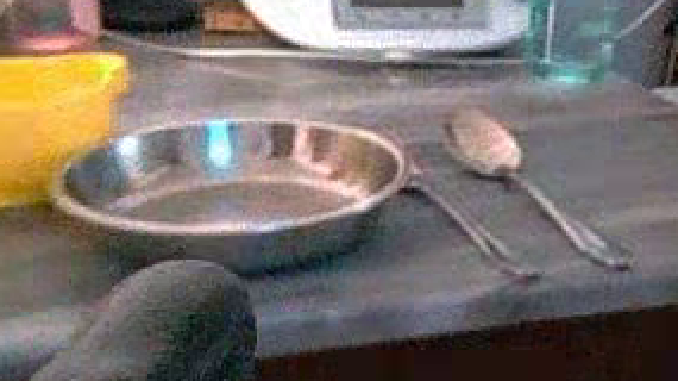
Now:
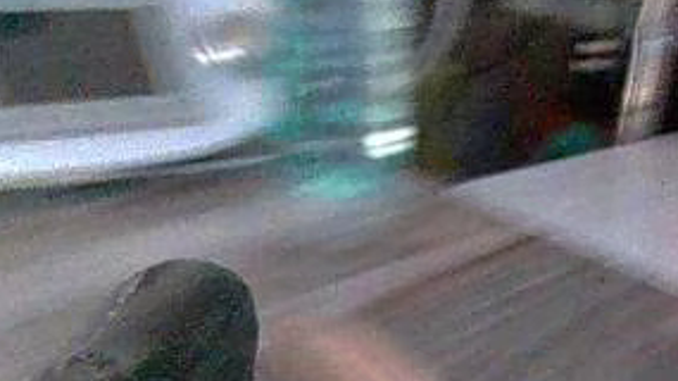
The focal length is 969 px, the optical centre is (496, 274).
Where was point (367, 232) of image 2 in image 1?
[569, 98]
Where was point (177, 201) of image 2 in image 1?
[459, 74]
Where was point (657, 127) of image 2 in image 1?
out of view
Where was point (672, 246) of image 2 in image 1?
out of view
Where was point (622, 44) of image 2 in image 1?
out of view
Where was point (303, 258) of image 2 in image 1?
[516, 105]
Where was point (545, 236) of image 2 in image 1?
out of view
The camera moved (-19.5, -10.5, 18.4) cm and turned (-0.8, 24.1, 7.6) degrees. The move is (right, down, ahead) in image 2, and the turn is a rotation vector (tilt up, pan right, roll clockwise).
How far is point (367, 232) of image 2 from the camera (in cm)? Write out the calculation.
In image 1: (569, 98)
Lens distortion: small
Corrected for the turn = (569, 98) rotated by (0.8, -24.1, -7.6) degrees = (121, 92)
Disparity in x = 121 - 367 = -246 px
Pixels from centre = 121 - 496 = -375 px
Depth = (focal length * move right - pixels from centre * move ahead) / disparity = (969 * (-19.5) - (-375) * 18.4) / (-246) = (-18895.5 - (-6900)) / (-246) = -11995.5 / (-246) = 48.8 cm
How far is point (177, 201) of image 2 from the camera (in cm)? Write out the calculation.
In image 1: (459, 74)
Lens distortion: small
Corrected for the turn = (459, 74) rotated by (0.8, -24.1, -7.6) degrees = (-15, 72)
Disparity in x = -15 - 177 = -192 px
Pixels from centre = -15 - 496 = -511 px
Depth = (focal length * move right - pixels from centre * move ahead) / disparity = (969 * (-19.5) - (-511) * 18.4) / (-192) = (-18895.5 - (-9402.4)) / (-192) = -9493.1 / (-192) = 49.4 cm
